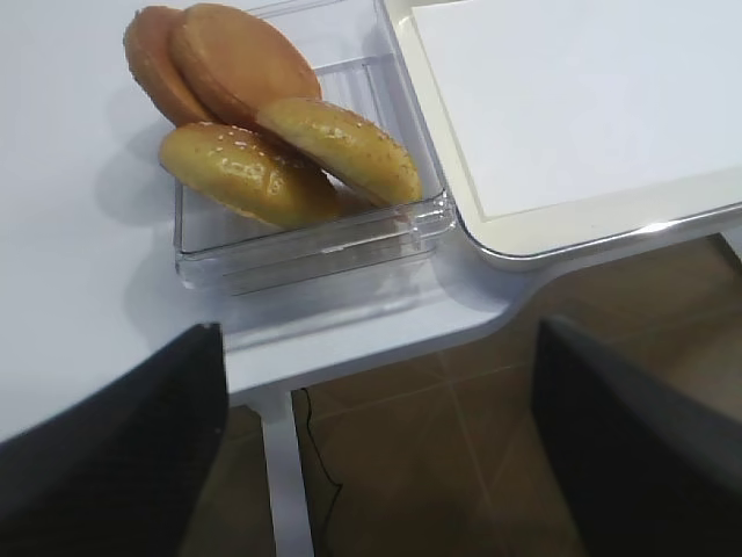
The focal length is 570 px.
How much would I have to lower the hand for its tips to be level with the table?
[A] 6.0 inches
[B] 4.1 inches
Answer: [A] 6.0 inches
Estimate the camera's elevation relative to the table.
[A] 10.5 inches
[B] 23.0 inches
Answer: [A] 10.5 inches
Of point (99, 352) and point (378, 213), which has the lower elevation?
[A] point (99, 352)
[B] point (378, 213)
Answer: [A] point (99, 352)
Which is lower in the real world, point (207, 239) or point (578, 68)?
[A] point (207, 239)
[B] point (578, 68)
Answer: [B] point (578, 68)
